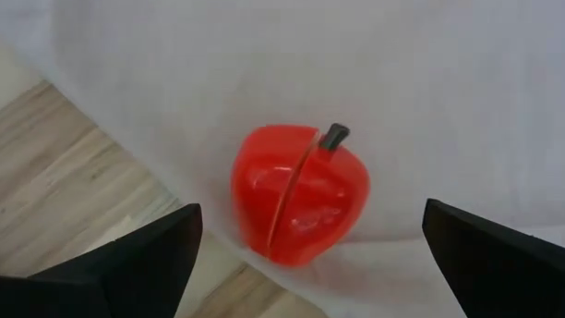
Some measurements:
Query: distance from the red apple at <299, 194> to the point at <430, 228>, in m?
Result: Around 0.049 m
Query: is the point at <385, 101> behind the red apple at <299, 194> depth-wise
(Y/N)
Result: Y
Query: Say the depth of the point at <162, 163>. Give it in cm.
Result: Around 15.8 cm
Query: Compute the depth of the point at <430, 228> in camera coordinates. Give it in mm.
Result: Around 102 mm
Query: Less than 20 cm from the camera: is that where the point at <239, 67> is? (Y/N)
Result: Y
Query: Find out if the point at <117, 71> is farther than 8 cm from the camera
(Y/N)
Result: Y
